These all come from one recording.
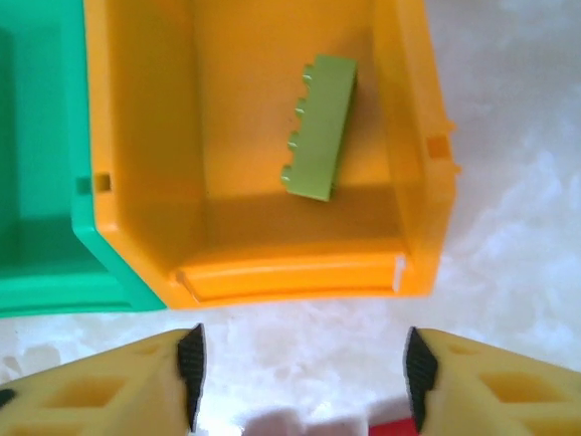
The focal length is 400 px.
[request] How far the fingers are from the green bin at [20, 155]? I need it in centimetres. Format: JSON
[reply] {"result_cm": 23.4}
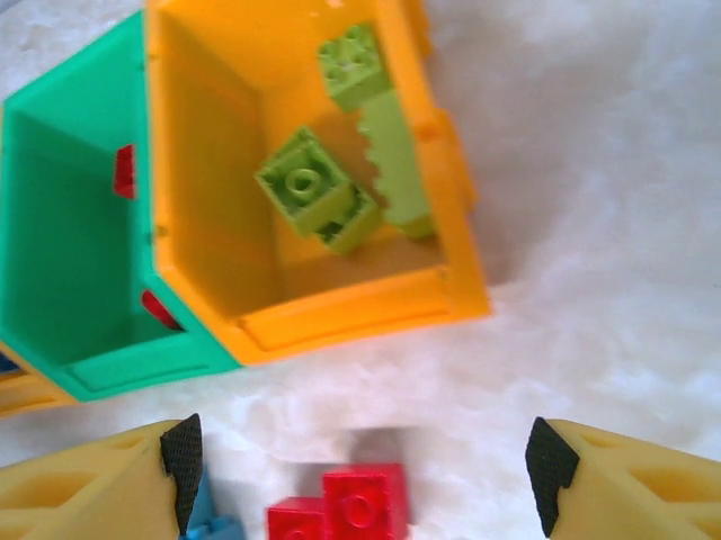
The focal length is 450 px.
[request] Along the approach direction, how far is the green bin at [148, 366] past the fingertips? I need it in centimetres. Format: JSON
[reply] {"result_cm": 12.0}
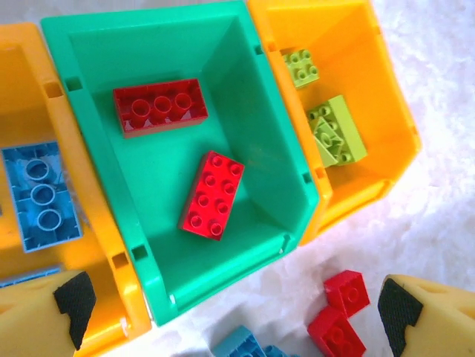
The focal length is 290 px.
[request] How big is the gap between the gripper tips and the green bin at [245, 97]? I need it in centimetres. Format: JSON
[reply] {"result_cm": 14.9}
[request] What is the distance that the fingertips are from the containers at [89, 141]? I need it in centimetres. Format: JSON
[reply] {"result_cm": 10.1}
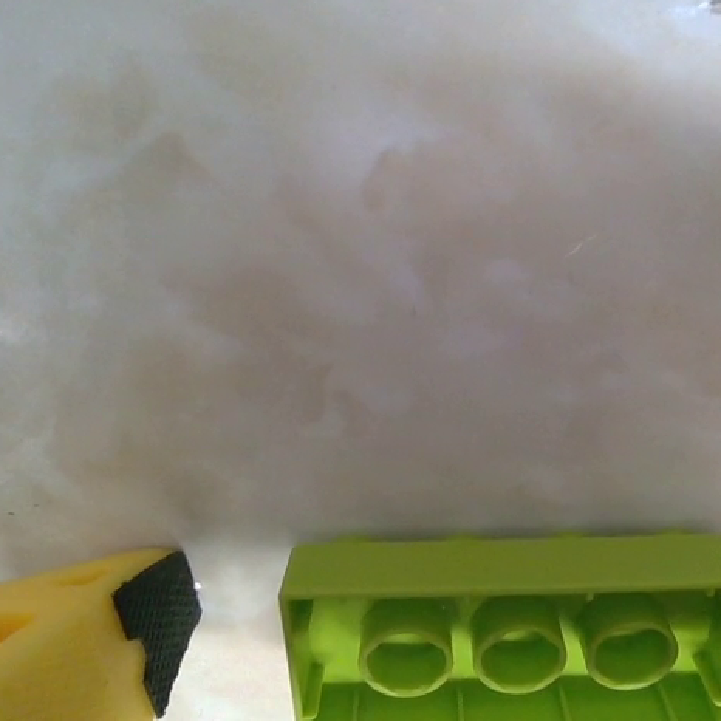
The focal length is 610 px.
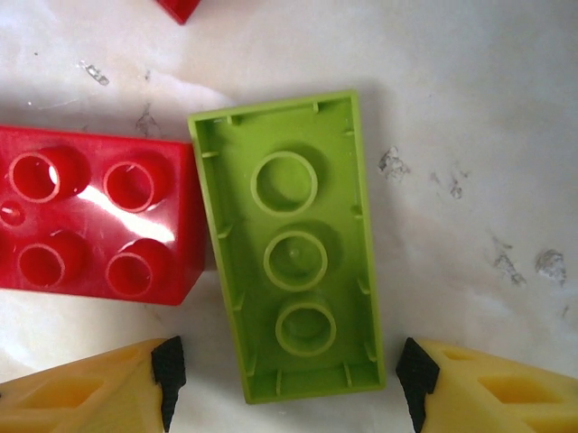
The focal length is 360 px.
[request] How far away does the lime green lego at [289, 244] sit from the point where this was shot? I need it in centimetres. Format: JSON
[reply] {"result_cm": 7.6}
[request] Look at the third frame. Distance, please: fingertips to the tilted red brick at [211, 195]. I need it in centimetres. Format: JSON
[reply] {"result_cm": 13.3}
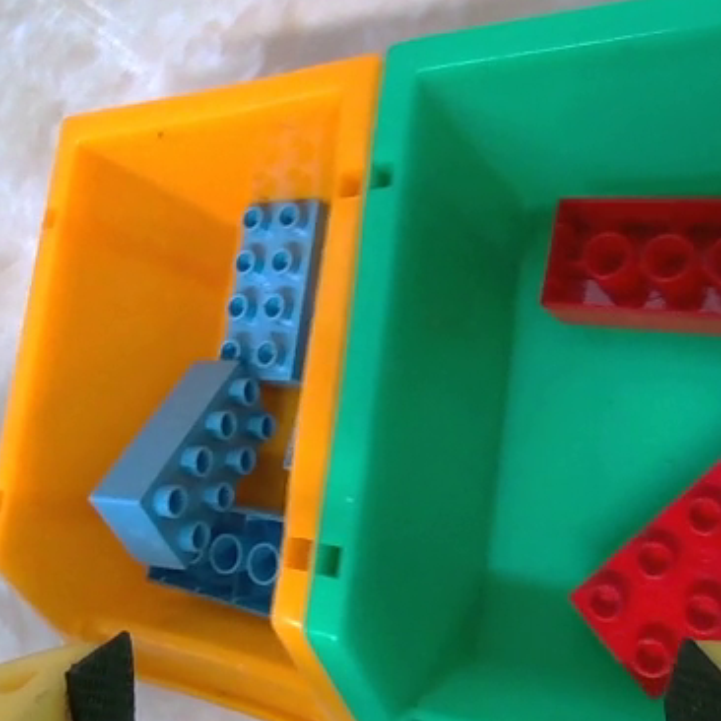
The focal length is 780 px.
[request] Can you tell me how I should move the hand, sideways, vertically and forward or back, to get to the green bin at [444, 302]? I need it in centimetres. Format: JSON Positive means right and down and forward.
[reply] {"right_cm": 1.3, "down_cm": -0.6, "forward_cm": 11.9}
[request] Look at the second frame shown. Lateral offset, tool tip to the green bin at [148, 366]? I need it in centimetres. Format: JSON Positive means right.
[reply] {"right_cm": -11.2}
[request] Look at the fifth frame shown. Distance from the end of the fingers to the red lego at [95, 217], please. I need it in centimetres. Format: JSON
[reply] {"result_cm": 5.8}
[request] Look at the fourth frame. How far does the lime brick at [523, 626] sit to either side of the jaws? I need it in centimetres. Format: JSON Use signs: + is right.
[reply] {"right_cm": 0.9}
